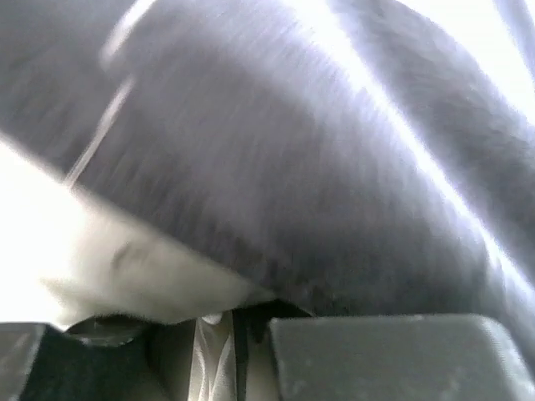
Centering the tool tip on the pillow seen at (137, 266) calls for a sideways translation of 12 mm left.
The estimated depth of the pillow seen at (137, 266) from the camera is 77 mm.
